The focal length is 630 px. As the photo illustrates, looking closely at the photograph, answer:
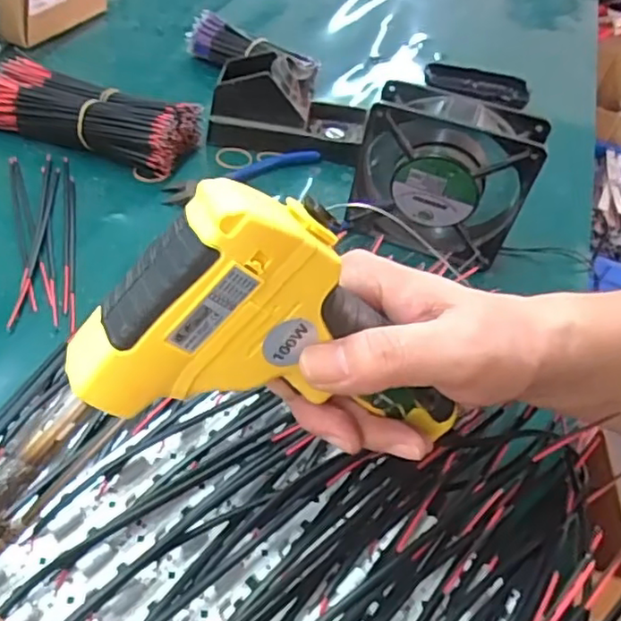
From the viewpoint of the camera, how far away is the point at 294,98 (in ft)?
1.859

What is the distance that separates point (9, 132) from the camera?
544 millimetres

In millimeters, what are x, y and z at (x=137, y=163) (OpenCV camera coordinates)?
(-151, -128, 525)

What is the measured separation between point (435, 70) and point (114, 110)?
36.4cm

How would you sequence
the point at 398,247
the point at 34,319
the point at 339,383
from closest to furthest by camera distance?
the point at 339,383, the point at 34,319, the point at 398,247

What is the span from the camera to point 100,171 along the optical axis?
0.530 m

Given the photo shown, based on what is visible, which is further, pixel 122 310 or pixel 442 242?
pixel 442 242

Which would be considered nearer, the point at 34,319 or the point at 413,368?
the point at 413,368

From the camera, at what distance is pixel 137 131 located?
51.0 cm

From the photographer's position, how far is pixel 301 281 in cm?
19.5

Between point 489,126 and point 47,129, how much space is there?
37.0 cm

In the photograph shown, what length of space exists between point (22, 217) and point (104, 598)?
0.329m

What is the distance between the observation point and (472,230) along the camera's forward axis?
20.14 inches

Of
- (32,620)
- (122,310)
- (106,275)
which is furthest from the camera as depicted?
(106,275)

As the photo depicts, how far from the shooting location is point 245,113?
568 mm

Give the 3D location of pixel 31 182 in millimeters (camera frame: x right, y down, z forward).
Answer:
(-236, -108, 502)

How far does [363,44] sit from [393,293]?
717 millimetres

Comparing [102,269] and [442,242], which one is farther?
[442,242]

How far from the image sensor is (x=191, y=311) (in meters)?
0.183

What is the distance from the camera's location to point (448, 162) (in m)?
0.446

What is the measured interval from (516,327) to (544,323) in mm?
25

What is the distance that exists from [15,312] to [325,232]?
0.287m

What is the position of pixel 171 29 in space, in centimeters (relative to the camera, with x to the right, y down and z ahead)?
(-17.8, -36.1, 76.6)
